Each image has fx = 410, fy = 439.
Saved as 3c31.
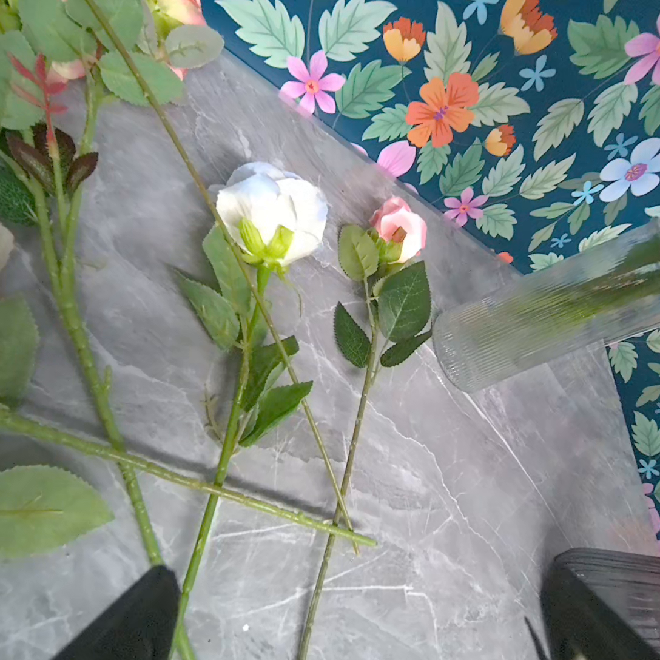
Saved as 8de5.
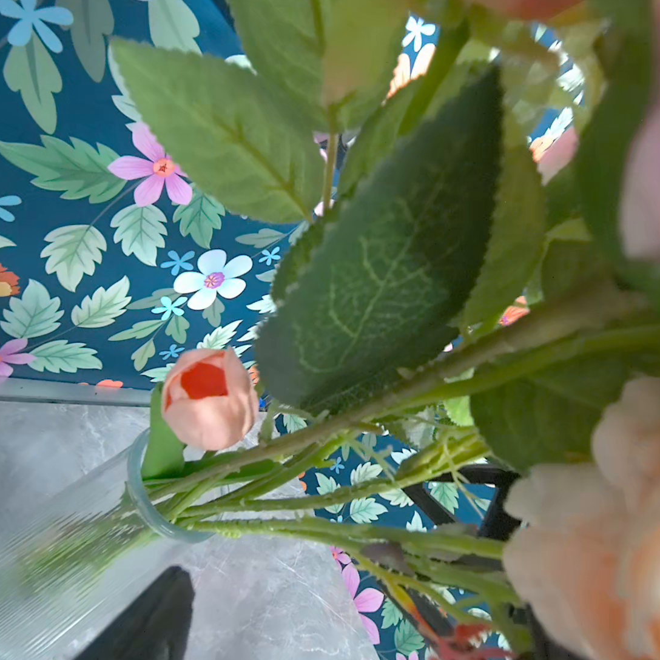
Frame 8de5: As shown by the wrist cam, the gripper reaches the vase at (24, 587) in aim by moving down.
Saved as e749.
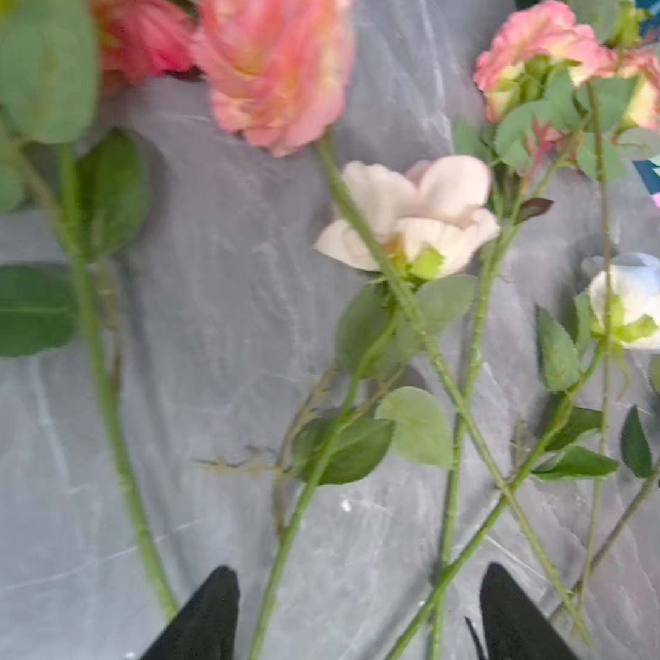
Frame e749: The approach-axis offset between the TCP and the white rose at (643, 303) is 20 cm.
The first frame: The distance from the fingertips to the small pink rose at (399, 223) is 32 cm.
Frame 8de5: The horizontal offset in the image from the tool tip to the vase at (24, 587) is 19 cm to the left.
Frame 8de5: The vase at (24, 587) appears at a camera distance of 23 cm.
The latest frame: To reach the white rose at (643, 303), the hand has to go right.
